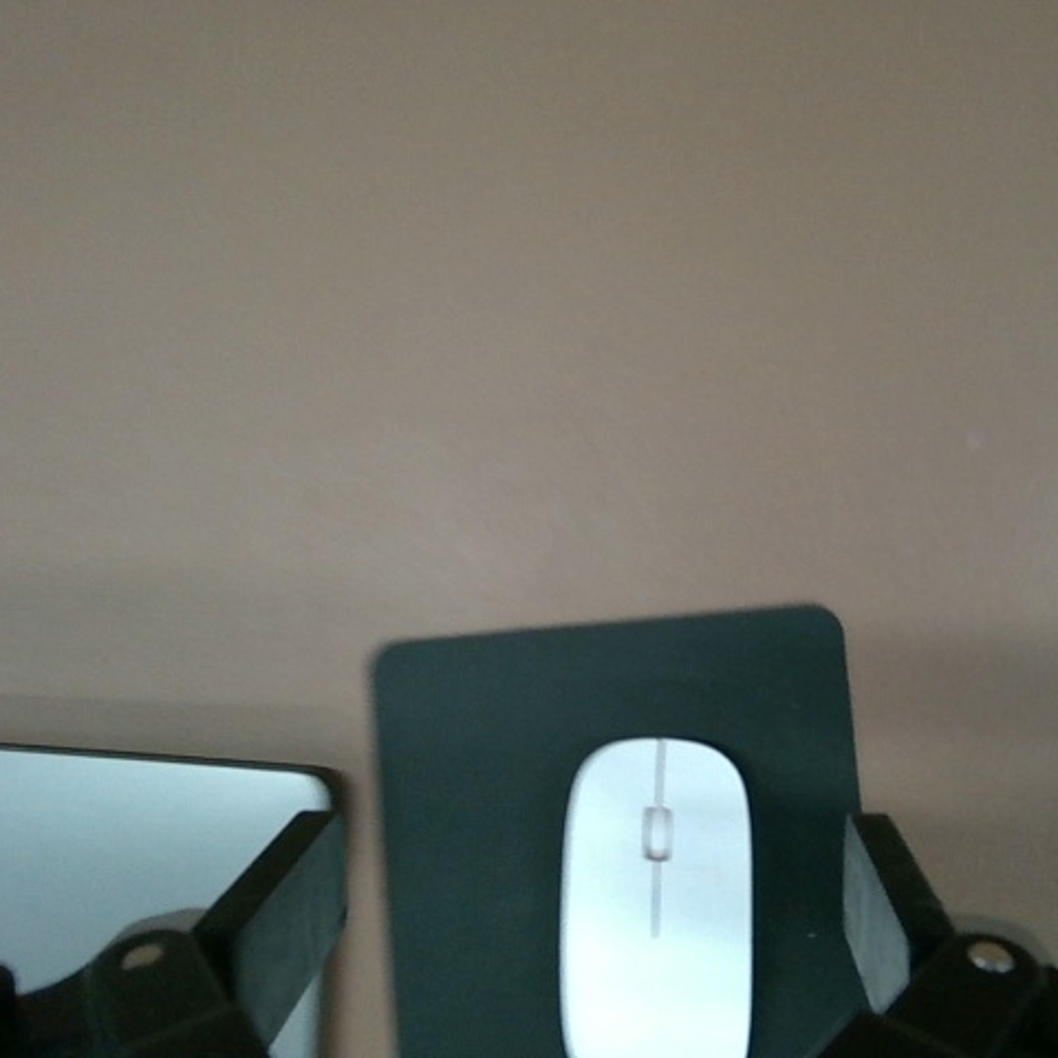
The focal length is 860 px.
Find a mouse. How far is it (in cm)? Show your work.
Location: (657, 847)
Opposite edges: (560, 897), (750, 897)
Span in pixels = 750 - 560 = 190 px
Real span: about 5.8 cm
Distance from the camera = focal length * real span / span in pixels = 860 * 5.8 / 190 = 26.3 cm
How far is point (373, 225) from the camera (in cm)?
30.8
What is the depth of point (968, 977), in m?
0.102
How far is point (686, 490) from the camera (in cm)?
28.9
